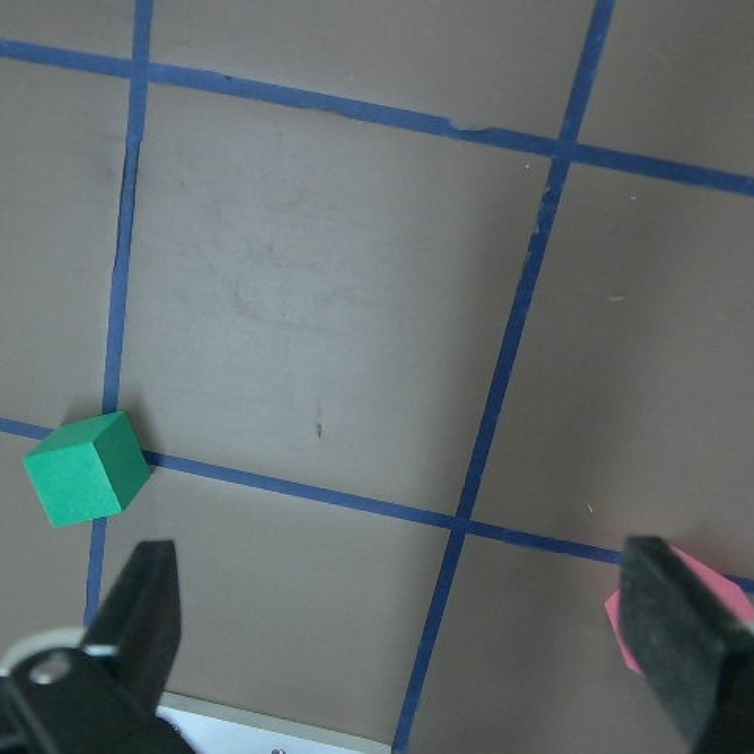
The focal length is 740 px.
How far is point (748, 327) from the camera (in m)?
0.418
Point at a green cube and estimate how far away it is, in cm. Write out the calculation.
Pixel: (88, 470)
Edge pixels: (37, 492), (141, 447)
Size in pixels = √((141 − 37)² + (492 − 447)²) = 113 px
True size ≈ 6.8 cm
Distance = focal length × true size ÷ size in pixels = 740 × 6.8 ÷ 113 = 44.5 cm
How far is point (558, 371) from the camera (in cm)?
43.9
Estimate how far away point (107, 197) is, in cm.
43.6
